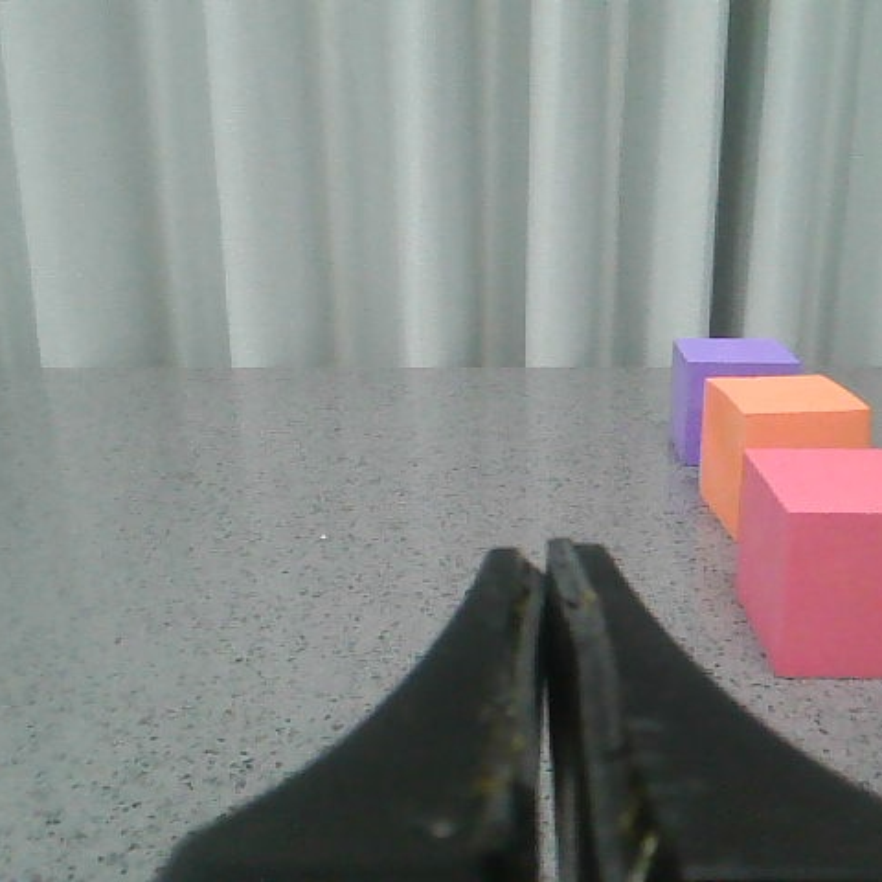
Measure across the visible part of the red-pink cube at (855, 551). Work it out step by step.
Actual span: about 8.1 cm
Edges: (855, 449), (855, 677)
Apparent span = 677 - 449 = 228 px
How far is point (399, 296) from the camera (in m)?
0.716
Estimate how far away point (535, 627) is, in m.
0.102
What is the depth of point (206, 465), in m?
0.493
